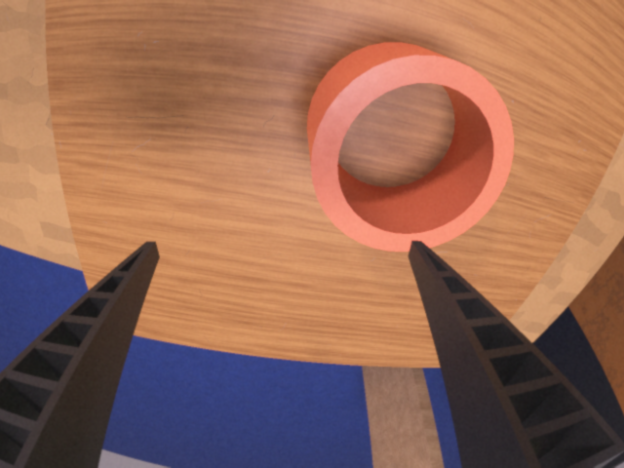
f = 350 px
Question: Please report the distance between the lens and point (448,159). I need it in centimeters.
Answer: 19.3

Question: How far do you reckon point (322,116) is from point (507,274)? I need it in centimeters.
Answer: 22.3

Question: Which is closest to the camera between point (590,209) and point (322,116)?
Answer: point (322,116)

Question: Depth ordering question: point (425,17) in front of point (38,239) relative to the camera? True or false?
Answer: true

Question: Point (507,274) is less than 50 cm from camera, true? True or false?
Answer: true

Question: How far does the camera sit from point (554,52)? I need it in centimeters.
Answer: 15.5

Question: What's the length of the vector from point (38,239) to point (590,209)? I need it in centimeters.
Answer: 46.5

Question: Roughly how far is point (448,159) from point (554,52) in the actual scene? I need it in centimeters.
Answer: 10.2

